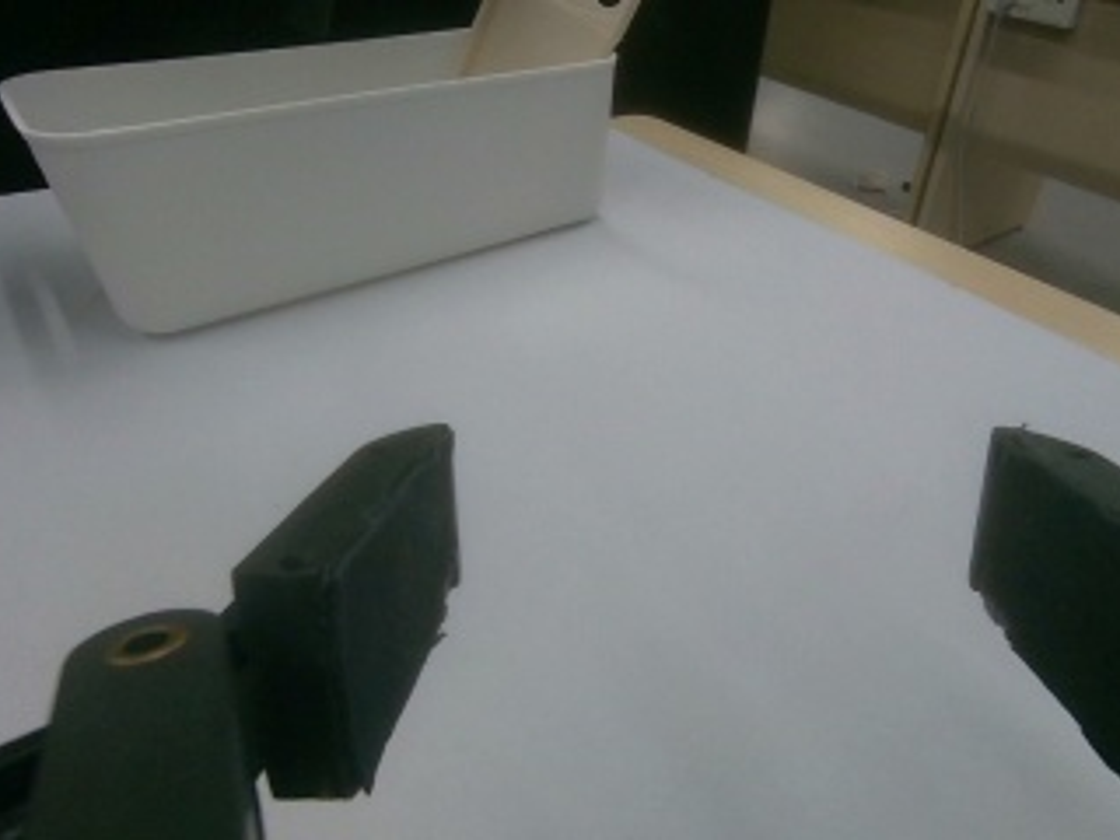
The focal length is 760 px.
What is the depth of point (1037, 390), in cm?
35.2
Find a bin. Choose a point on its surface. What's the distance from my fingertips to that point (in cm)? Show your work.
Where the fingertips would meet: pixel (706, 463), depth: about 11.2 cm
Bin: pixel (344, 173), depth: about 35.0 cm
Ahead = object depth - fingertip depth = 35.0 - 11.2 = 23.8 cm
Right of the fingertips: about -14.8 cm
Down from the fingertips: about -12.0 cm
Total distance = sqrt(ahead^2 + right^2 + down^2) = sqrt(23.8^2 + (-14.8)^2 + (-12.0)^2) = 30.5 cm
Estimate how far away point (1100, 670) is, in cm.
7.8
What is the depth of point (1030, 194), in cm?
219.8
